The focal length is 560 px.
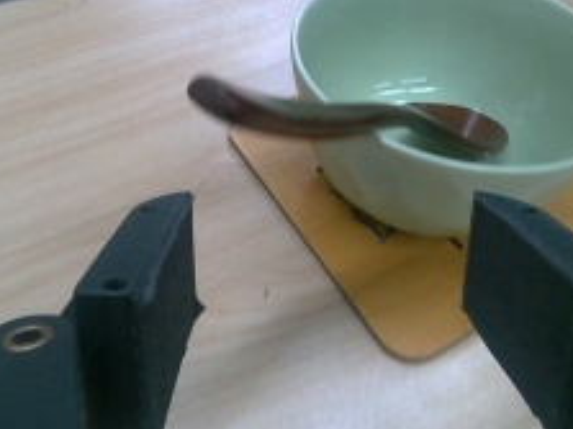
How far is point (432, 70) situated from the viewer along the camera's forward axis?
0.257 meters

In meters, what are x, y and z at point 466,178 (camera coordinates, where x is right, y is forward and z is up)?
(0.053, 0.165, 0.011)

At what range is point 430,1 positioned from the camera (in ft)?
0.790

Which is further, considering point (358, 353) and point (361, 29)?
point (361, 29)

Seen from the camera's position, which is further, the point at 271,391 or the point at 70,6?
the point at 70,6

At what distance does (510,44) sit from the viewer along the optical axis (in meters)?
0.241

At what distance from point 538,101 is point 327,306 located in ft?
0.412

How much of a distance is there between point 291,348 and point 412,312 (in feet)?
0.151

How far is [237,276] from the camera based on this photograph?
0.212 meters

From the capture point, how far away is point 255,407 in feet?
0.595

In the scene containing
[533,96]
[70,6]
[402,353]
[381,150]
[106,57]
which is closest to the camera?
[381,150]

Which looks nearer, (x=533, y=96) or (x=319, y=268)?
(x=319, y=268)

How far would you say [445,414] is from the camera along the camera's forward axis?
18.5 centimetres

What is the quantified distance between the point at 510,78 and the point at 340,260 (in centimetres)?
11.4

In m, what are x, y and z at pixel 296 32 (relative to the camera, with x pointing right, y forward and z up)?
(0.004, 0.195, 0.064)

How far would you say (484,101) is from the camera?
0.839 ft

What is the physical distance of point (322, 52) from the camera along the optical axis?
0.222 m

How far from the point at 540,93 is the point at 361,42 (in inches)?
3.08

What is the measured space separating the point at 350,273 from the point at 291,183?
0.164ft

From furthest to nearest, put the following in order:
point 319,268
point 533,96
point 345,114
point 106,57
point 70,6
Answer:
1. point 70,6
2. point 106,57
3. point 533,96
4. point 319,268
5. point 345,114

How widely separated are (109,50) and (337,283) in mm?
183

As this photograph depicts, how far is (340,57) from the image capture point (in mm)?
234

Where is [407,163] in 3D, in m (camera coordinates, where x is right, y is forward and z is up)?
(0.036, 0.167, 0.015)
